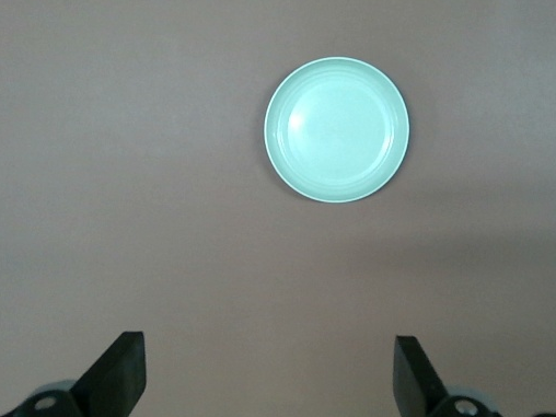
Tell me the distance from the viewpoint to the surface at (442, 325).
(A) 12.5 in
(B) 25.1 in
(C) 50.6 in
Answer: B
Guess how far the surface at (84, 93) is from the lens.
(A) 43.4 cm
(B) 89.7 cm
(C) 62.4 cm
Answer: C
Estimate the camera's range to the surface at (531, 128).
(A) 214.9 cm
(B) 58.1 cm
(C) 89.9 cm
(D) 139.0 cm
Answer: B
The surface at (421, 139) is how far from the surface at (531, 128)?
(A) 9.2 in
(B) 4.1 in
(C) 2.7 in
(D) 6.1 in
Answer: D
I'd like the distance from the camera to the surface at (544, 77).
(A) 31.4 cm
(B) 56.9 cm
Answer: B
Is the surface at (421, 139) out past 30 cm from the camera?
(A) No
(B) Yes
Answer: B
